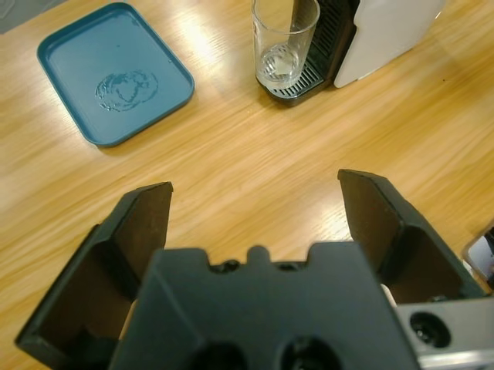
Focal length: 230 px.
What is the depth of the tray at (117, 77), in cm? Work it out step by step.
Real size: about 17.1 cm
Edges: (63, 102), (163, 42)
Size in pixels = sqrt((163 - 63)^2 + (102 - 42)^2) = 117 px
Depth = focal length * real size / size in pixels = 230 * 17.1 / 117 = 33.6 cm
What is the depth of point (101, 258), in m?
0.073
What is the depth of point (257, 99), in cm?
33.9
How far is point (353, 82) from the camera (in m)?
0.350
